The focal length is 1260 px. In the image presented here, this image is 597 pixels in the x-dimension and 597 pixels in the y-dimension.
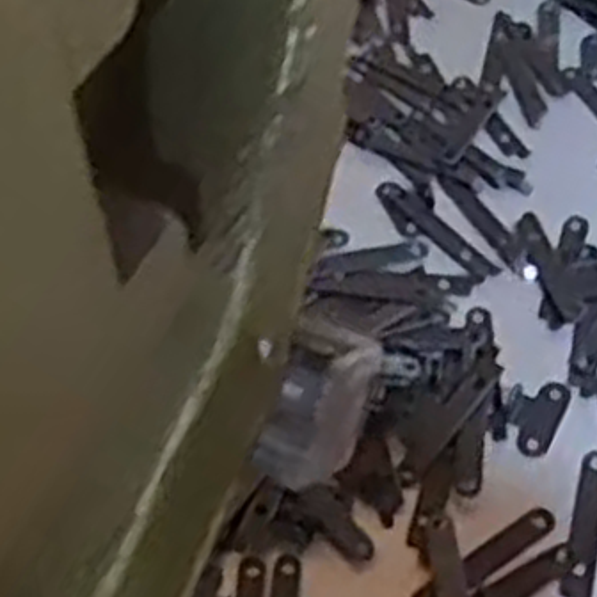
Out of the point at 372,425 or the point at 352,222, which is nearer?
the point at 372,425

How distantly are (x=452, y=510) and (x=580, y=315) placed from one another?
3.43 inches

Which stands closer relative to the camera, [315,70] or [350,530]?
[315,70]

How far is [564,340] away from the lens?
0.42 meters

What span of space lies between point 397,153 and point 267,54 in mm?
335

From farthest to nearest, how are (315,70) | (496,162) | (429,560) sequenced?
(496,162) > (429,560) > (315,70)

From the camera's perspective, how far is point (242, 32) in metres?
0.15

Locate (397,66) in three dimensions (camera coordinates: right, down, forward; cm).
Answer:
(4.1, -9.7, 52.2)

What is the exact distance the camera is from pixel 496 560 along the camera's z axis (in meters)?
0.38

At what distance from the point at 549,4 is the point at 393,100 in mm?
94

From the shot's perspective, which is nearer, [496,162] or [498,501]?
[498,501]

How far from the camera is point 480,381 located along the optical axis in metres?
0.41

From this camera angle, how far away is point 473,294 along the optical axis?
17.30 inches

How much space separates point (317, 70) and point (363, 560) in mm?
249

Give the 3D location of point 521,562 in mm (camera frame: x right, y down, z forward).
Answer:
(65, 77, 378)

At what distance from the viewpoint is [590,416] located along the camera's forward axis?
40.8 cm

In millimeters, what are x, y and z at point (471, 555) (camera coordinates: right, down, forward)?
(51, 75, 379)

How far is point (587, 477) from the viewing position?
0.40 metres

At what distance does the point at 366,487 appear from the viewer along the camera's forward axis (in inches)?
15.41

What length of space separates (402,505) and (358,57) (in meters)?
0.22

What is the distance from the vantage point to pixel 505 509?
1.274ft

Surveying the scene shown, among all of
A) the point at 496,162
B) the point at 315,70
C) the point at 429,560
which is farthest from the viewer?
the point at 496,162

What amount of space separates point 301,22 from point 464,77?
14.70 inches
